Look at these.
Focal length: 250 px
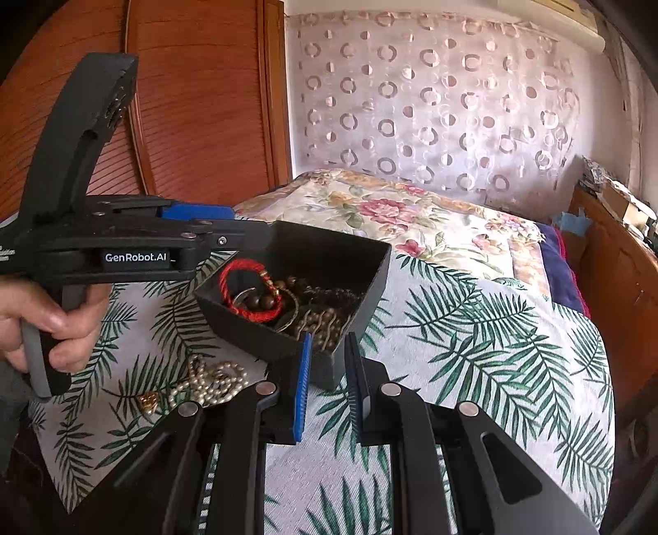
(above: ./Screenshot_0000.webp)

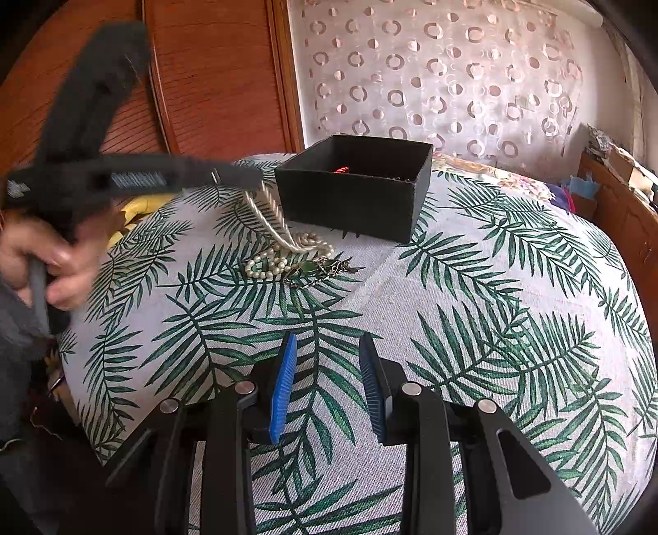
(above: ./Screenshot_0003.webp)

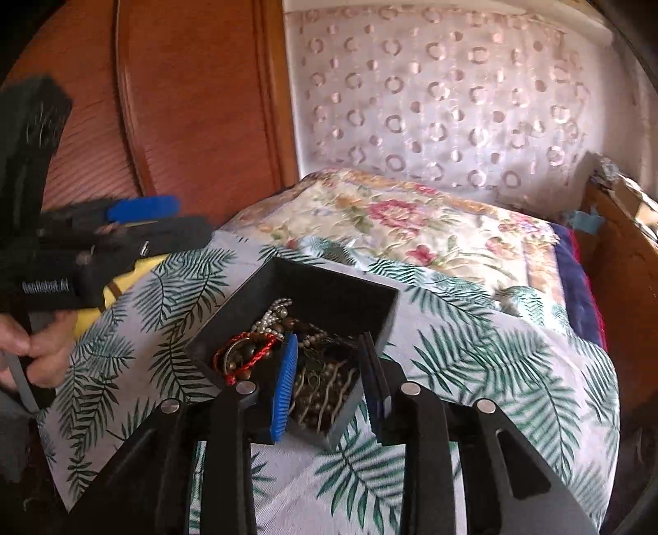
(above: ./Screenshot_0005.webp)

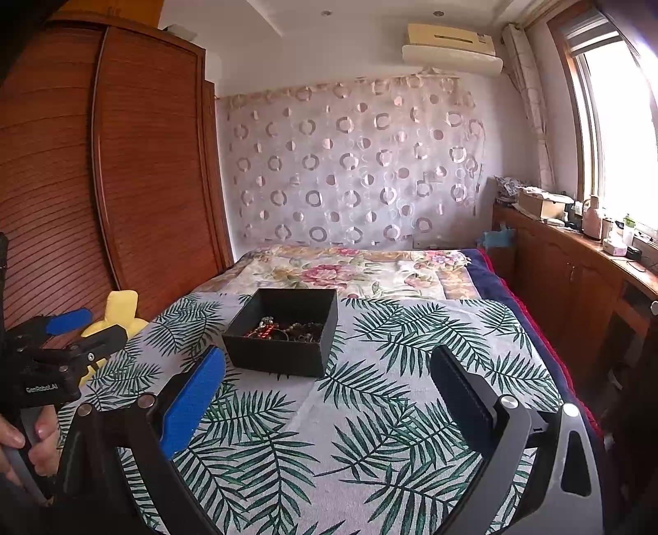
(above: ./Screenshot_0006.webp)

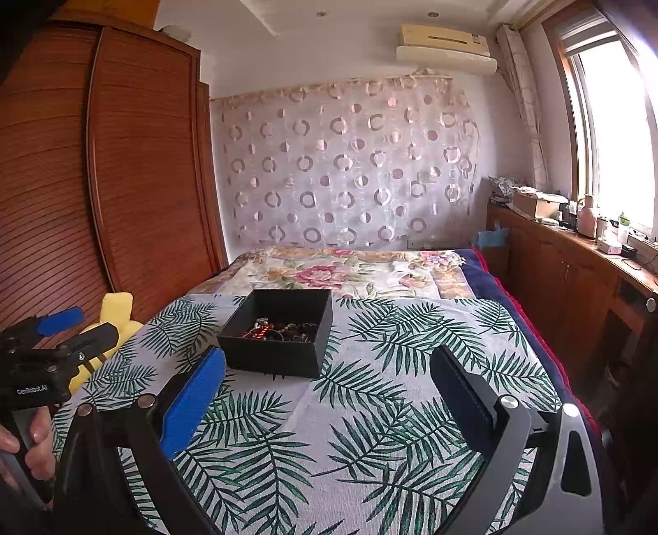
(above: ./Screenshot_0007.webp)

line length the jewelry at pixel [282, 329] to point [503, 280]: 184.3 cm
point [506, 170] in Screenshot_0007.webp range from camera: 167.8 cm
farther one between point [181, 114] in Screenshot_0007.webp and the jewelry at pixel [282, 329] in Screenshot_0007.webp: point [181, 114] in Screenshot_0007.webp
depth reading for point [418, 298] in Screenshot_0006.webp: 97.5 cm
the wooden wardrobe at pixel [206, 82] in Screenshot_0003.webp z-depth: 69.4 cm
